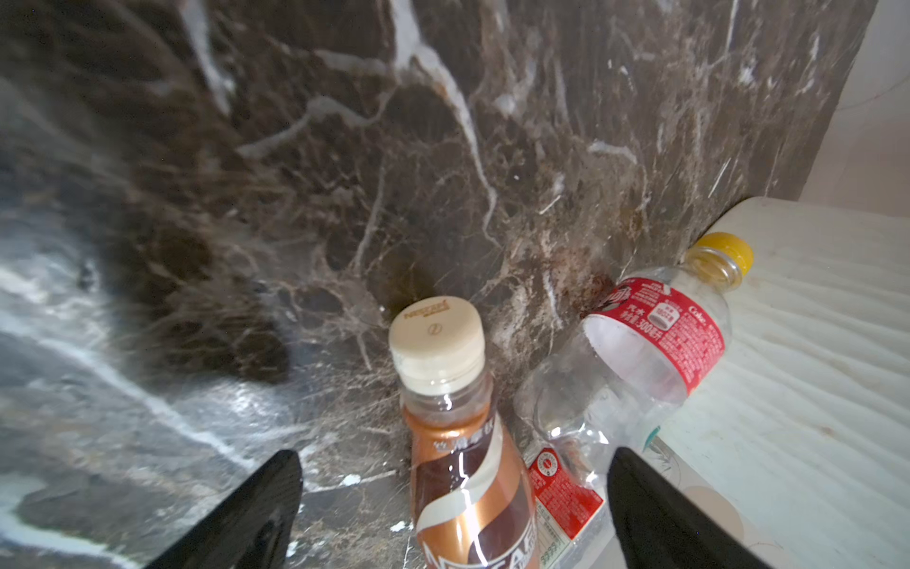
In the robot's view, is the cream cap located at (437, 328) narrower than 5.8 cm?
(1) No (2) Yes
(2) Yes

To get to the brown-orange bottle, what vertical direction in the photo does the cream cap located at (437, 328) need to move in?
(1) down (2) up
(1) down

